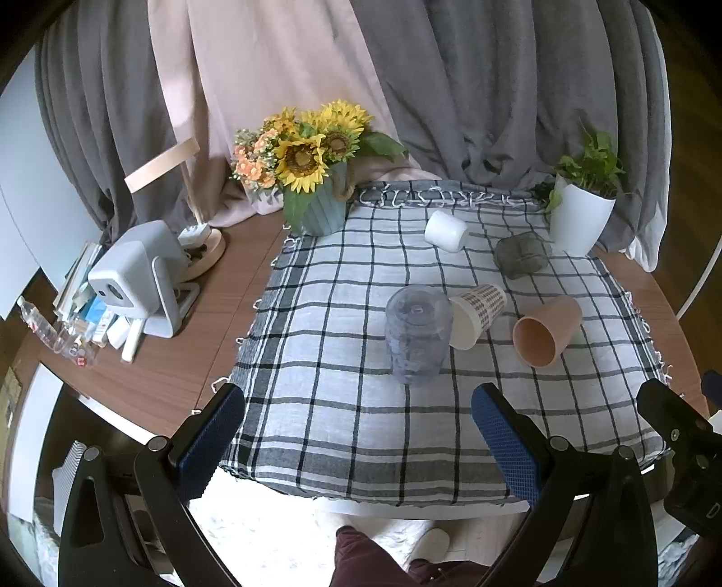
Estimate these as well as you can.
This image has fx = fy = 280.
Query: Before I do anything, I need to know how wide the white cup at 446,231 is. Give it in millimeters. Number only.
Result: 74
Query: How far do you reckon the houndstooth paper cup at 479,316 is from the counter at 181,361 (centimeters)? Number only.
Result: 46.1
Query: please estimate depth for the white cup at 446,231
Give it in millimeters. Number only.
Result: 451
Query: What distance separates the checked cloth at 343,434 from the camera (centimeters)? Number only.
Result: 29.6
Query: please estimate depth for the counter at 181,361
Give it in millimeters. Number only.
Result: 396
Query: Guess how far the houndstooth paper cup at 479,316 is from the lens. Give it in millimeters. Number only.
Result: 311
